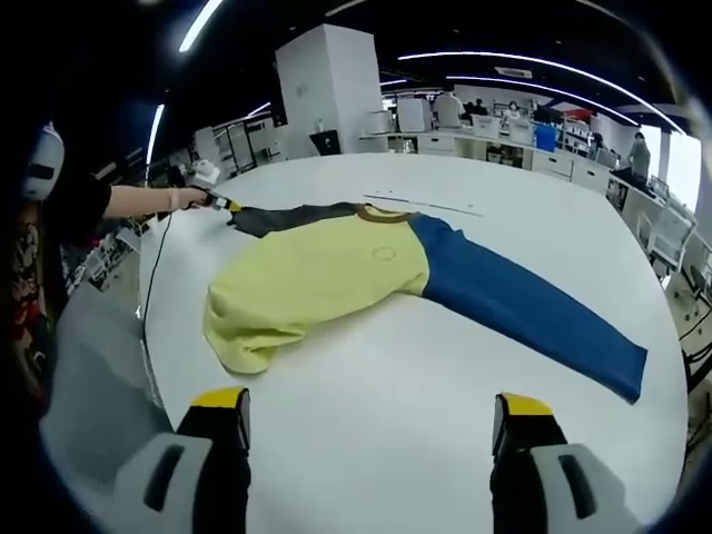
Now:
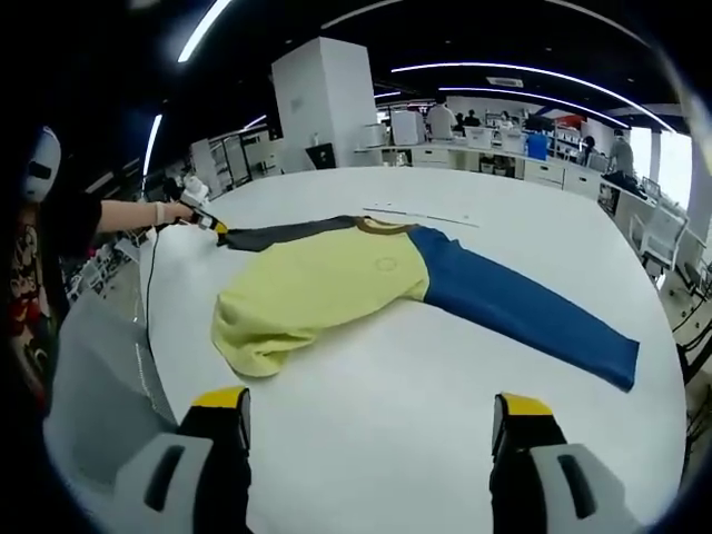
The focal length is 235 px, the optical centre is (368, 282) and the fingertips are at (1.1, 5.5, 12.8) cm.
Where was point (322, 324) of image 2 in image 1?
[315, 318]
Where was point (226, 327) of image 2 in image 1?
[216, 320]
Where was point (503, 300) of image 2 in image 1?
[506, 297]
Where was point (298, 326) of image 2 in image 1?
[288, 320]
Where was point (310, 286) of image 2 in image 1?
[305, 276]
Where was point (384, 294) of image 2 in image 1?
[381, 286]
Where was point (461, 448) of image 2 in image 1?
[460, 448]
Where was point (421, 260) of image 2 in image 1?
[421, 251]
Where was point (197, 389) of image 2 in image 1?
[196, 390]
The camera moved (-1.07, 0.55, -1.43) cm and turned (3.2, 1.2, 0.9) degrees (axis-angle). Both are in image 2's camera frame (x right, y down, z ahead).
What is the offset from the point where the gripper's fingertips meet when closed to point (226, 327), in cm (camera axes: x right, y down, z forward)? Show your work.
Match in image 1: (216, 320)
Lens distortion: too large to triangulate
Depth by eye ≈ 25.9 cm
Right of the camera ≈ -18.3 cm
Down from the camera ≈ 5.8 cm
From the fingertips = (right, down, depth) - fingertips = (-18.3, 5.8, 25.9) - (1.1, 5.5, 12.8) = (-19.4, 0.3, 13.1) cm
Would the fingertips close on that exact spot? no
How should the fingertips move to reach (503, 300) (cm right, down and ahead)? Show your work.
Match in image 1: (506, 297)
Lens distortion: too large to triangulate
Depth by eye ≈ 25.4 cm
Right of the camera ≈ 16.6 cm
Down from the camera ≈ 2.3 cm
From the fingertips = (right, down, depth) - fingertips = (16.6, 2.3, 25.4) - (1.1, 5.5, 12.8) = (15.5, -3.2, 12.6) cm
Would the fingertips close on that exact spot? no
